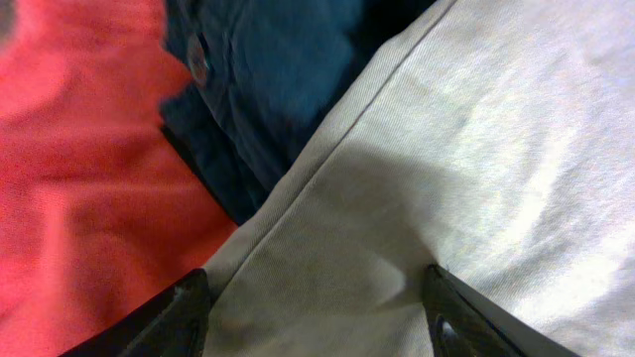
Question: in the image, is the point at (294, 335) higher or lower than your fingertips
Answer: lower

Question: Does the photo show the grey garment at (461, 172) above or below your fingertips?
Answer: above

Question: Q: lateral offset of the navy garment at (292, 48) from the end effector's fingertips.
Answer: 0.007 metres left

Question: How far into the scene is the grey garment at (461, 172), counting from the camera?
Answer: ~0.095 metres

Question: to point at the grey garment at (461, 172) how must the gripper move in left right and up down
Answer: 0.044 metres right, 0.033 metres up

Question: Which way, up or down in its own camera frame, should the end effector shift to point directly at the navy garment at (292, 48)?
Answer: up

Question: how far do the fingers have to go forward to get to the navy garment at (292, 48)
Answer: ~0.030 metres

